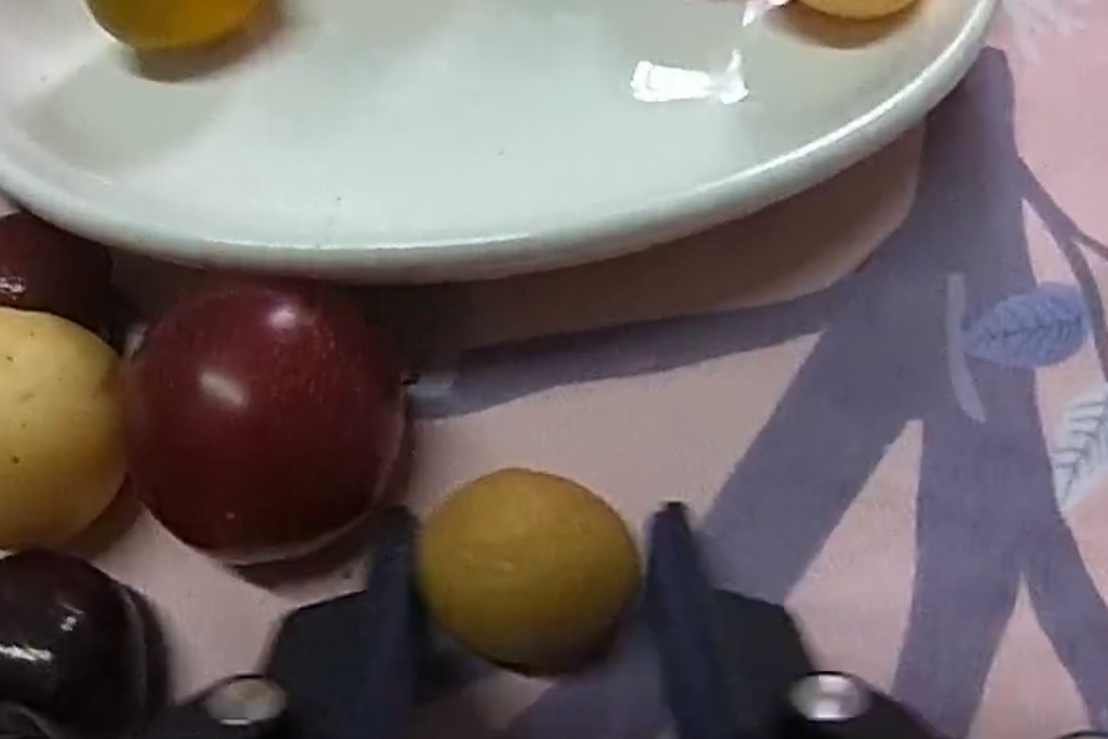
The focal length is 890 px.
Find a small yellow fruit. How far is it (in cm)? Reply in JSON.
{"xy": [530, 567], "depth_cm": 10.4}
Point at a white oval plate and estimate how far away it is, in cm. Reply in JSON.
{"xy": [437, 174], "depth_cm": 16.1}
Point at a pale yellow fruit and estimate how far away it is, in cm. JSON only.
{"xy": [10, 427], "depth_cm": 10.4}
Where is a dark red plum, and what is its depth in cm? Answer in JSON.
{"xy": [263, 418], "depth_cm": 10.6}
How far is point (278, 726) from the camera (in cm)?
7.5
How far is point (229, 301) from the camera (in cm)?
11.3
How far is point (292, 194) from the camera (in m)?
0.159
